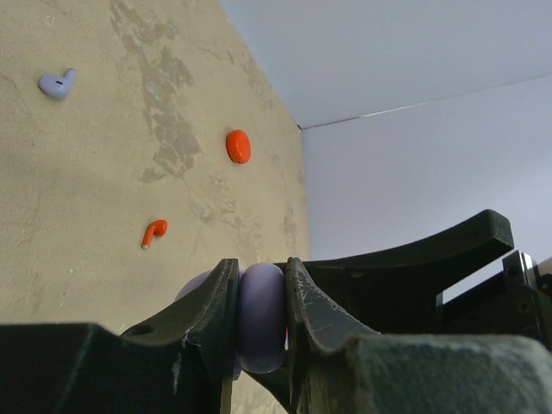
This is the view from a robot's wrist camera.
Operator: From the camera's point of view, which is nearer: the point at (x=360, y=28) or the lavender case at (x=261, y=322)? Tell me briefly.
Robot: The closer one is the lavender case at (x=261, y=322).
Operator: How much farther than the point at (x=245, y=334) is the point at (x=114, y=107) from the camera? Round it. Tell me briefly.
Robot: Looks like 17 centimeters.
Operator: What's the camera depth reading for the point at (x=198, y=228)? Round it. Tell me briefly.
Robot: 38 centimeters or so.
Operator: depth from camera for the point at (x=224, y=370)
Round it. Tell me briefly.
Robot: About 10 centimeters.
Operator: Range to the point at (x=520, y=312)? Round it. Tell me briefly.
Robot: It's about 12 centimeters away.
